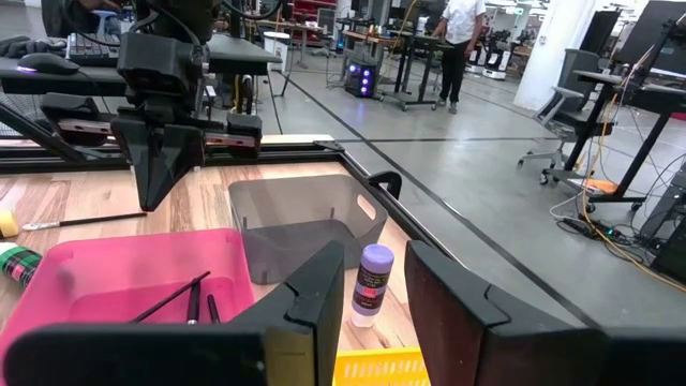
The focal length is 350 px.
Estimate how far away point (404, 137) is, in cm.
385.2
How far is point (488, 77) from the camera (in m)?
6.435
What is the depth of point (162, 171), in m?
0.305
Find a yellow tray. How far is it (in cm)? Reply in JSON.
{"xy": [391, 366], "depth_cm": 31.0}
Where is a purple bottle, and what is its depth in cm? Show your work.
Pixel: (377, 255)
Edge pixels: (356, 282), (384, 289)
Size in pixels = √((384 - 356)² + (289 - 282)²) = 29 px
True size ≈ 3.0 cm
Depth = focal length · true size / size in pixels = 350 · 3.0 / 29 = 36.2 cm
